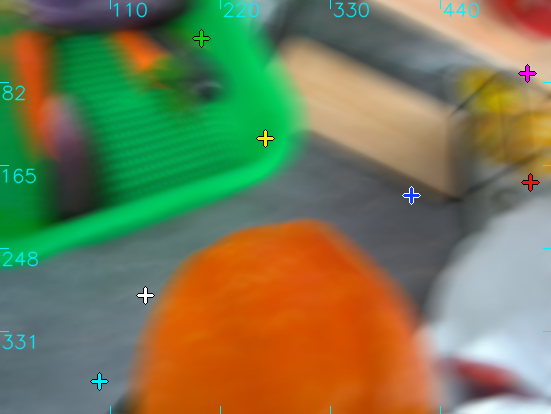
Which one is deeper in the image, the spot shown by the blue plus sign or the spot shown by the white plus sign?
The spot shown by the blue plus sign
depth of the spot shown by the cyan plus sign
~21.2cm
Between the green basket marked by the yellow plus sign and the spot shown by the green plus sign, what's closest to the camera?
The green basket marked by the yellow plus sign
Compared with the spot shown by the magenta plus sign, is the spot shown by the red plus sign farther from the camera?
Yes
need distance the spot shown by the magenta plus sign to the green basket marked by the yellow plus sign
~22.1cm
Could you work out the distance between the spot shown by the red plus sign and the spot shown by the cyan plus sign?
~57.4cm
